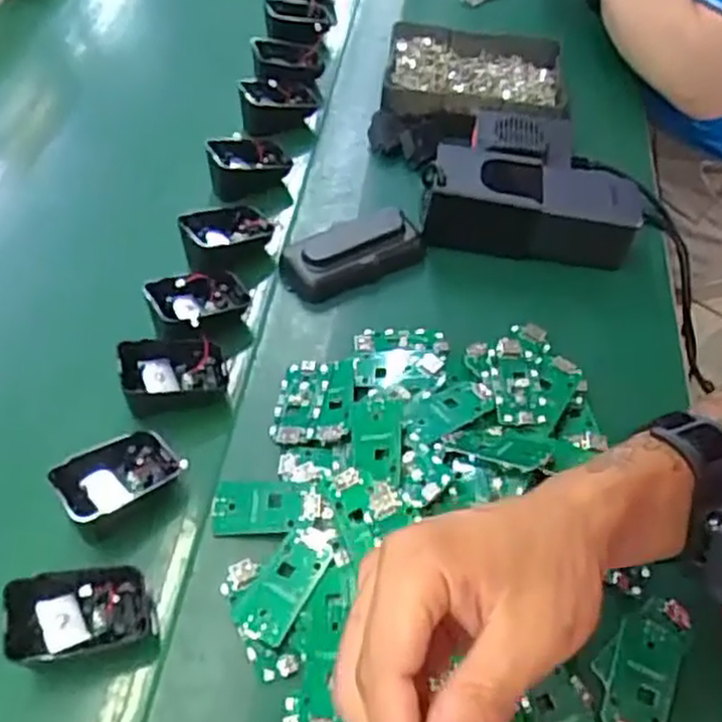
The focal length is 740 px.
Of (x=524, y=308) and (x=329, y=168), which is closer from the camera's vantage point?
(x=524, y=308)

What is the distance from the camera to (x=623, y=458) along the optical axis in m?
0.327

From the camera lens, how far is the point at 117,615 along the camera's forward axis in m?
0.397

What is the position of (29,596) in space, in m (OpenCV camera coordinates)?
(-0.172, 0.122, 0.383)

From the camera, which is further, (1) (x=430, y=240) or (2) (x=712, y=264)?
(2) (x=712, y=264)

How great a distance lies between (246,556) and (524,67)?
1.754 feet

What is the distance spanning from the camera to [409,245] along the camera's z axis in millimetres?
564

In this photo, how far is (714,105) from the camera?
2.397ft

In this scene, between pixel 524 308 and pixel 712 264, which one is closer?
pixel 524 308

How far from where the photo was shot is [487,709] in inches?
9.33

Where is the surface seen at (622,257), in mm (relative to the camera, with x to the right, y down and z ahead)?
(199, -79, 565)

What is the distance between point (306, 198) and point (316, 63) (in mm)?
186

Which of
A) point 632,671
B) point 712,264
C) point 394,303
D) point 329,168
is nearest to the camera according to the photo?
point 632,671

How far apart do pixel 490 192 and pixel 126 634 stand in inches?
14.83

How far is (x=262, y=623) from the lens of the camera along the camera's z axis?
0.393 metres

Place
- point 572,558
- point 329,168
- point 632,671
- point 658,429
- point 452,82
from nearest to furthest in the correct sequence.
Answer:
point 572,558 → point 658,429 → point 632,671 → point 329,168 → point 452,82

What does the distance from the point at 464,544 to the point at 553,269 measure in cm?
36.3

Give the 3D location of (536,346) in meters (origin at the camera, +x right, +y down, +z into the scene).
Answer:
(0.119, -0.010, 0.505)

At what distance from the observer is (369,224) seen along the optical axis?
0.557 m

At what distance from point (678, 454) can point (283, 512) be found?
0.700 ft

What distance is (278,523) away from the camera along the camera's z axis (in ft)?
1.394

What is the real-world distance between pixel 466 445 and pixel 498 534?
0.571ft

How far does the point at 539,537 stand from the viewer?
0.892 feet
